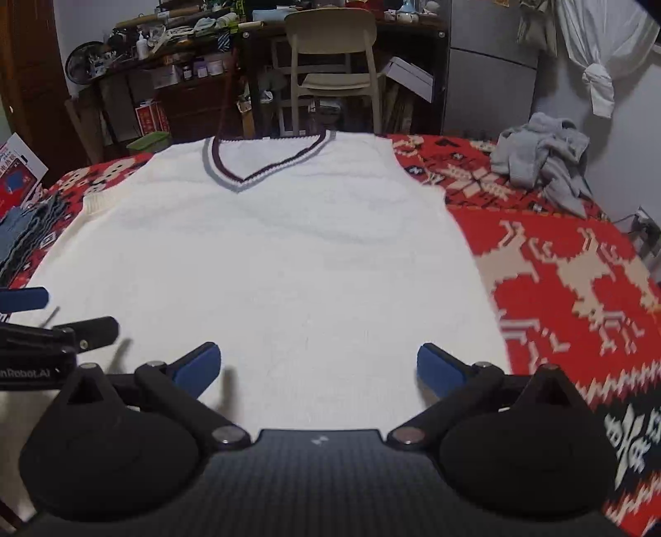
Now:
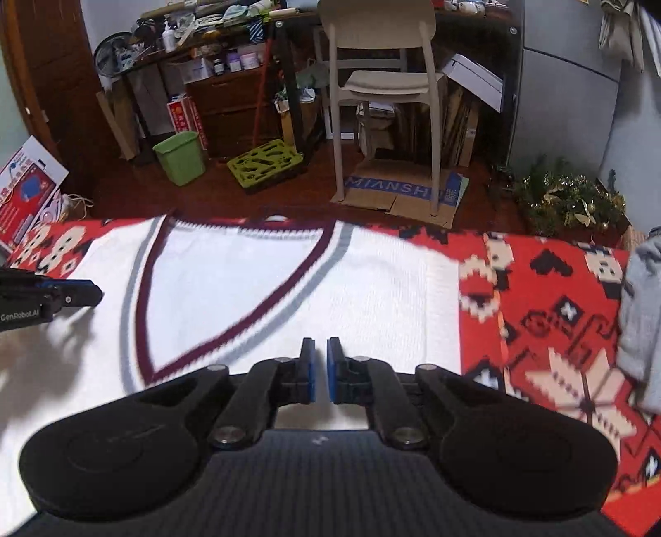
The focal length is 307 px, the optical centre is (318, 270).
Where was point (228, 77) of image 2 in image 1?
[196, 82]
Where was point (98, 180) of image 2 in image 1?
hidden
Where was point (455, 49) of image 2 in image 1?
[392, 54]
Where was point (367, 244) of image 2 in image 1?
[346, 136]
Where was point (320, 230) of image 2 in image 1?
[318, 134]
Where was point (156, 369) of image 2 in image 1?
[245, 177]
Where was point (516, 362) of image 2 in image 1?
[430, 166]
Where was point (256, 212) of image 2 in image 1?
hidden
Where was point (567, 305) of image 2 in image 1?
[457, 154]
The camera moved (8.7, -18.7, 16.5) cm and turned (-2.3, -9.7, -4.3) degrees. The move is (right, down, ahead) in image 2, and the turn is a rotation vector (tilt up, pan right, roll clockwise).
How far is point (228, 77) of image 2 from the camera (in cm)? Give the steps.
In image 1: (196, 82)
Lens distortion: too large to triangulate
Depth by eye ≈ 125.3 cm
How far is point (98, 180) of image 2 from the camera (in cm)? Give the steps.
In image 1: hidden, so can't triangulate
Depth by eye ≈ 185.8 cm
